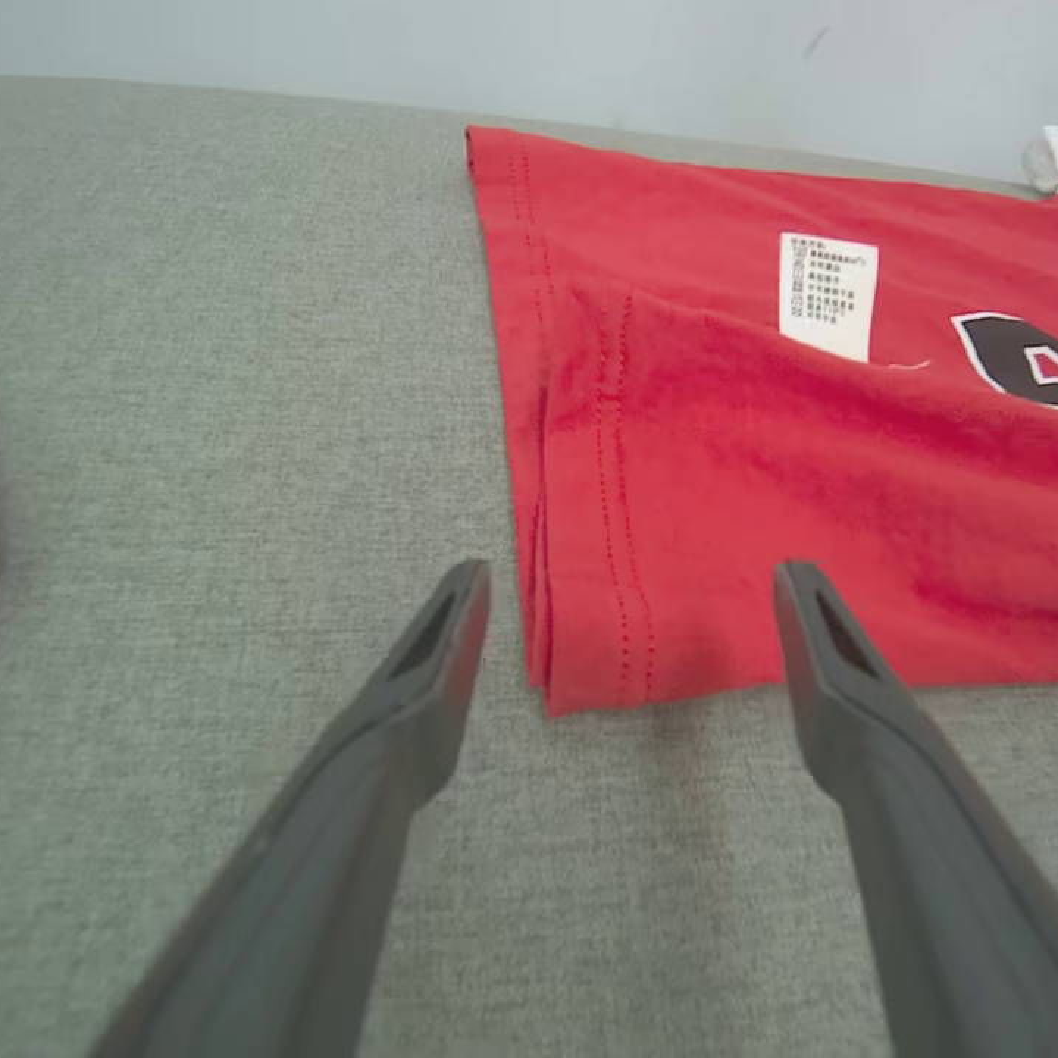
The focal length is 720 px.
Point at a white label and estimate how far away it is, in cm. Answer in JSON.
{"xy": [830, 266], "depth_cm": 17.2}
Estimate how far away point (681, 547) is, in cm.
14.9
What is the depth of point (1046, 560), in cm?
15.7
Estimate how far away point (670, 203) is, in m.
0.242
